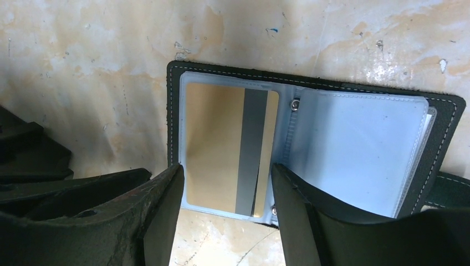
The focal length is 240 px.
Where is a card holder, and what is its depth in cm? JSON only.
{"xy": [359, 137], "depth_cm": 12.5}
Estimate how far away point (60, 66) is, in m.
0.175
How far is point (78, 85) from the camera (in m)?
0.177
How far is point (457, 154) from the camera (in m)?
0.125
